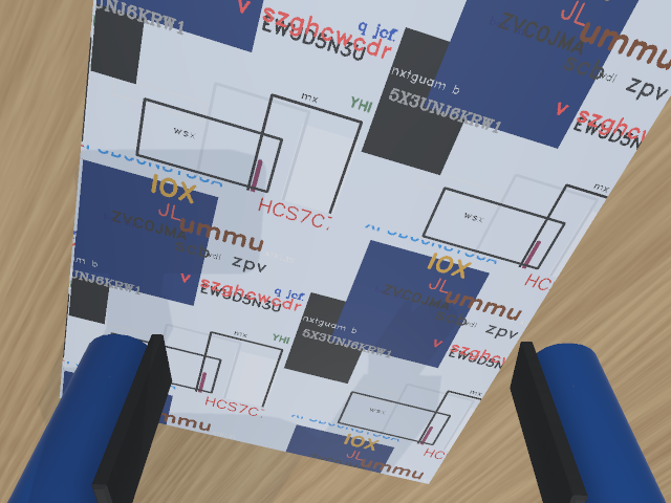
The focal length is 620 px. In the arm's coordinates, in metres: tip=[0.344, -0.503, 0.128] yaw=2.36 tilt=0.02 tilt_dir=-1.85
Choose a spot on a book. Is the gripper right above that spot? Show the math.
Book: at (346, 201)
Spot straight below the gripper: (345, 221)
Offset right in the image: about 0.001 m
Offset up in the image: about 0.006 m
Image right, in the arm's axes = (cos(yaw), sin(yaw)) = (cos(2.36), sin(2.36)) = (-0.710, 0.704)
Image up, in the arm's axes = (-sin(yaw), cos(yaw)) = (-0.704, -0.710)
Move = offset right * image right + offset up * image up = 0.001 * (-0.710, 0.704) + 0.006 * (-0.704, -0.710) = (-0.005, -0.004) m
Target = tip + move = (0.344, -0.503) + (-0.005, -0.004) = (0.339, -0.507) m
Distance to move = sqrt((-0.005)^2 + (-0.004)^2) = 0.006 m
Lined up (within 0.02 m)? 0.006 < 0.02, so yes
